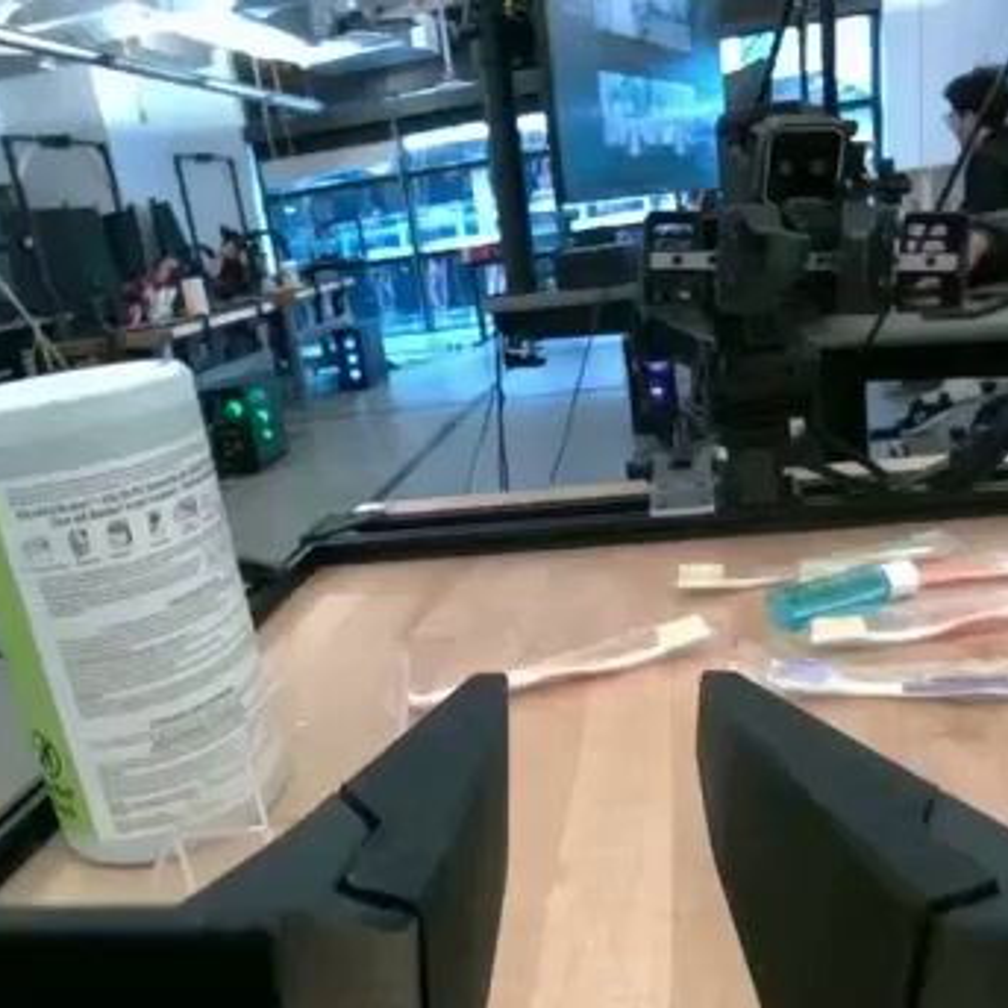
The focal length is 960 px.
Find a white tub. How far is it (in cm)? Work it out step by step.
Pixel: (121, 600)
Opposite edges: (0, 643), (241, 580)
Size in the image = sqrt((241 - 0)**2 + (643 - 580)**2) = 249 px
Actual size ~ 10.1 cm
Distance = focal length * actual size / size in the image = 960 * 10.1 / 249 = 38.9 cm
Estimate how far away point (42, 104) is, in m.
5.232
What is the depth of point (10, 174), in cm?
503.1
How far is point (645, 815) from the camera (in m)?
0.409
